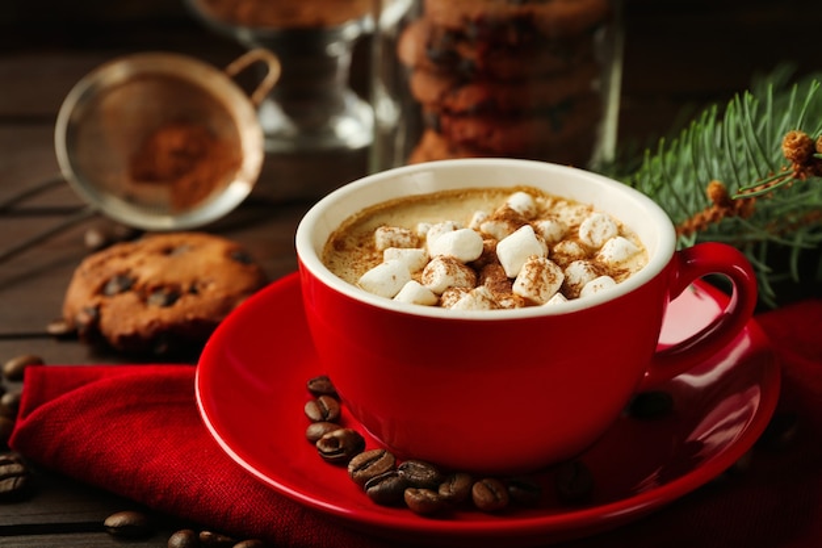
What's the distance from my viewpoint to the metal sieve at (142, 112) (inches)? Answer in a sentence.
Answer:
The metal sieve at (142, 112) has a depth from the camera of 26.6 in.
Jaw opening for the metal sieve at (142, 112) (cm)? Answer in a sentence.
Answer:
To grasp the metal sieve at (142, 112), the gripper must open about 7.1 cm.
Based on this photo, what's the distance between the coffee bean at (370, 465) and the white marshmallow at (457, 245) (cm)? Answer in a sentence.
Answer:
Going straight from the coffee bean at (370, 465) to the white marshmallow at (457, 245) covers 6.3 cm.
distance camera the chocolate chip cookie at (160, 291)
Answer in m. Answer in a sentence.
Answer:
The camera sees the chocolate chip cookie at (160, 291) at a depth of 0.559 m.
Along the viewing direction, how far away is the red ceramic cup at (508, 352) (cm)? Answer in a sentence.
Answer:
The red ceramic cup at (508, 352) lies at roughly 41.8 cm from the camera.
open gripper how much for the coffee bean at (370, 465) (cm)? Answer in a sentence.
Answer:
To grasp the coffee bean at (370, 465), the gripper must open about 0.7 cm.
